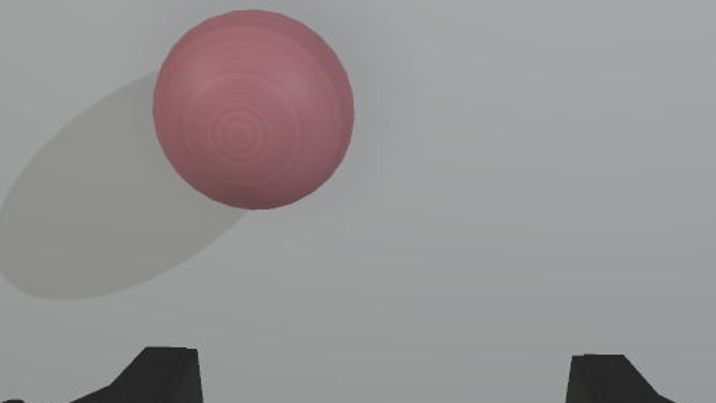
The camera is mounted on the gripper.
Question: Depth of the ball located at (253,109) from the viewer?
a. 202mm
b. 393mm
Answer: a

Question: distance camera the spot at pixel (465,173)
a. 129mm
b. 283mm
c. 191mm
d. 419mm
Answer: b

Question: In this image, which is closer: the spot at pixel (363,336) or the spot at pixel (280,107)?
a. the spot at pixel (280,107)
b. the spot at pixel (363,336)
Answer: a

